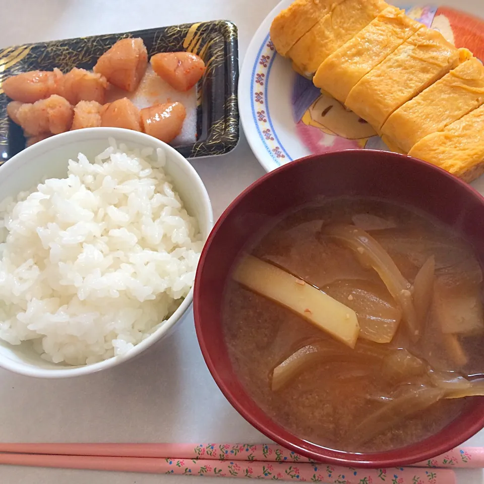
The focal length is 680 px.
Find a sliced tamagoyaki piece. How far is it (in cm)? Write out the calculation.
Position in the image: (403, 75)
Edge pixels: (355, 112), (448, 42)
Size in the image = √((448 - 355)² + (112 - 42)²) = 116 px
Physical size ≈ 5.8 cm
Distance = focal length × physical size / size in the image = 680 × 5.8 / 116 = 34.0 cm
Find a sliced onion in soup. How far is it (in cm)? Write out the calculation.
Position in the image: (325, 356)
Edge pixels: (273, 371), (390, 350)
Size in the image = √((390 - 273)² + (371 - 350)²) = 119 px
Physical size ≈ 4.6 cm
Distance = focal length × physical size / size in the image = 680 × 4.6 / 119 = 26.3 cm
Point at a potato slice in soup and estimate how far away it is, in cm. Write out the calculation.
Position in the image: (299, 298)
Edge pixels: (238, 263), (358, 333)
Size in the image = √((358 - 238)² + (333 - 263)²) = 139 px
Physical size ≈ 5.5 cm
Distance = focal length × physical size / size in the image = 680 × 5.5 / 139 = 26.9 cm
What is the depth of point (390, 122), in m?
0.333
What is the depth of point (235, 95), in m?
0.360
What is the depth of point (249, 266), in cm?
28.0
